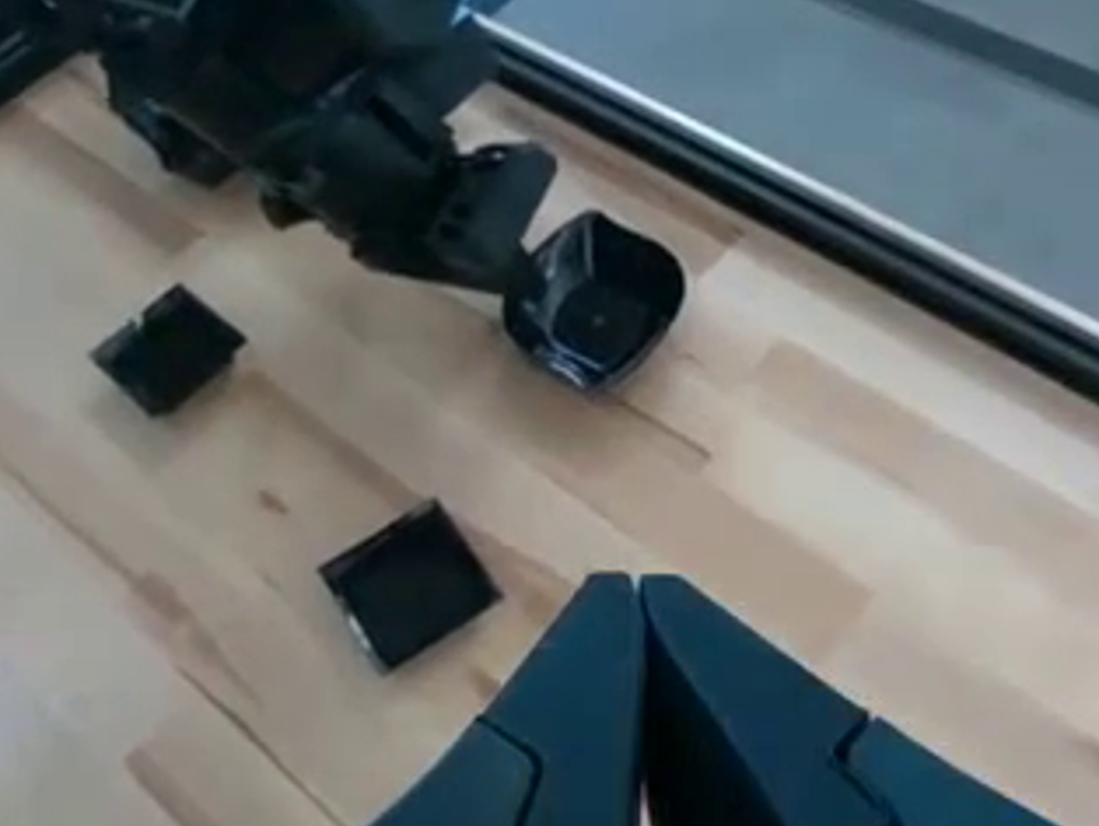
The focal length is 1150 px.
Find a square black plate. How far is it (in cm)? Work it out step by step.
Pixel: (411, 586)
Endpoints: (352, 621), (467, 548)
Size in the image = √((467 − 352)² + (621 − 548)²) = 136 px
Physical size ≈ 6.0 cm
Distance = focal length × physical size / size in the image = 1150 × 6.0 / 136 = 50.7 cm
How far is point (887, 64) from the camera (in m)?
1.834
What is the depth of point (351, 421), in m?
0.572
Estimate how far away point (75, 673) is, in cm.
51.8
